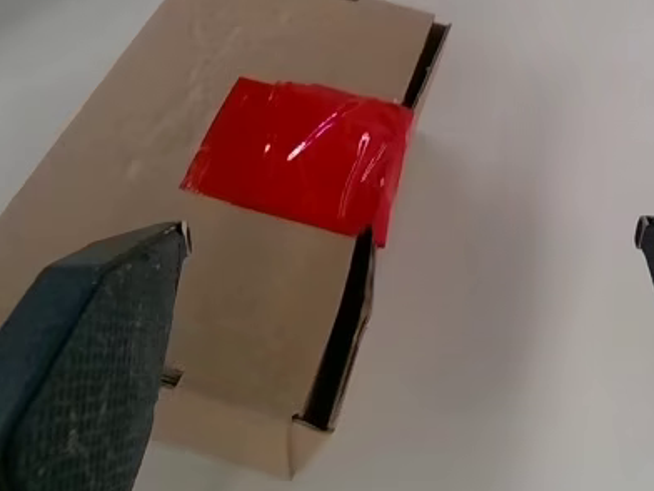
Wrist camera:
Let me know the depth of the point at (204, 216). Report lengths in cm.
The depth is 17.9 centimetres.

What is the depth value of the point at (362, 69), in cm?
Around 21.1 centimetres.

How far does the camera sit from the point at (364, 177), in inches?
Roughly 7.3 inches from the viewpoint.

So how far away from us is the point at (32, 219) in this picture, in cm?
It's roughly 17.8 centimetres from the lens.

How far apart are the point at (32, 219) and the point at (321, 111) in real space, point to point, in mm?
Just about 84 millimetres.

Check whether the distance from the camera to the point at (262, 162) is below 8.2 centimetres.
No

